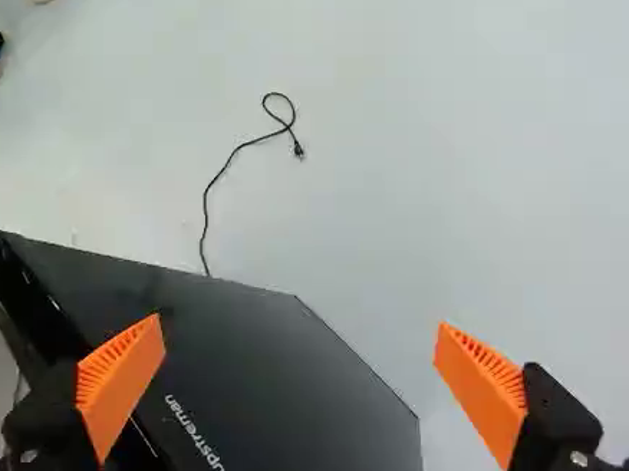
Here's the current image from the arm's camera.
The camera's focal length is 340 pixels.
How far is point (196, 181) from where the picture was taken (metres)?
1.247 m.
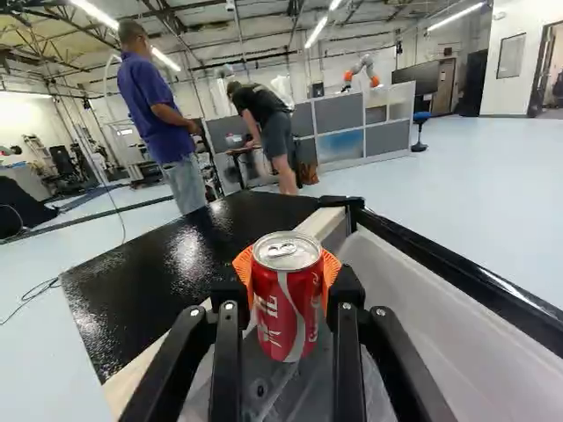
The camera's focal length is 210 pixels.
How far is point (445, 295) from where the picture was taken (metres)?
0.269 m.
